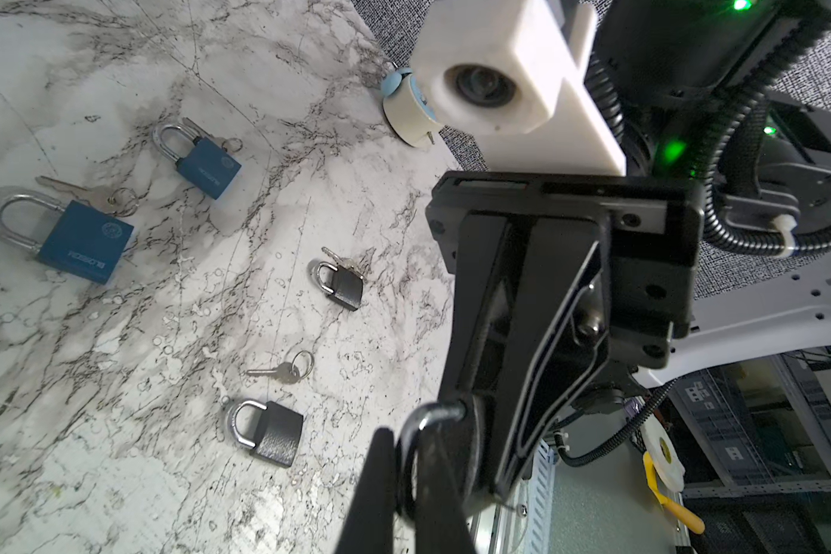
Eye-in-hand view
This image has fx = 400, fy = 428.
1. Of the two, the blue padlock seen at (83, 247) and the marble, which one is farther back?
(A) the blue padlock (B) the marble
B
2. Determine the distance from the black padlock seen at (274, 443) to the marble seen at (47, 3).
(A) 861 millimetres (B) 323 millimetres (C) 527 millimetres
B
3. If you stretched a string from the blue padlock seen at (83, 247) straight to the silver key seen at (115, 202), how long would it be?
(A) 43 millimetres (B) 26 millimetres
A
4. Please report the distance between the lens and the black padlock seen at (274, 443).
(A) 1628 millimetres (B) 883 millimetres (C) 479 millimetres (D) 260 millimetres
D
